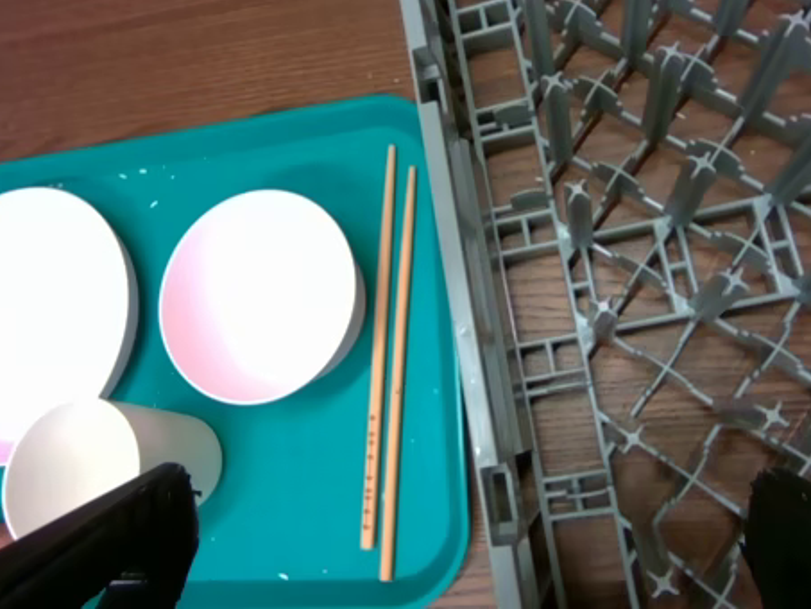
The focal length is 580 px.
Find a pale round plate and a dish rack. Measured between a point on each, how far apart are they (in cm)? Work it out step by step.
Pale round plate: at (262, 289), depth ≈ 36.1 cm
Dish rack: at (734, 140), depth ≈ 32.9 cm
Offset across the image ≈ 29.2 cm
Depth offset = 36.1 - 32.9 = 3.2 cm
Straight-line distance = √(offset across the image² + depth offset²) = √(29.2² + 3.2²) = 29.4 cm
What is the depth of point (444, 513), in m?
0.32
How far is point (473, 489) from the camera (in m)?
0.32
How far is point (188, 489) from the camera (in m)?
0.10
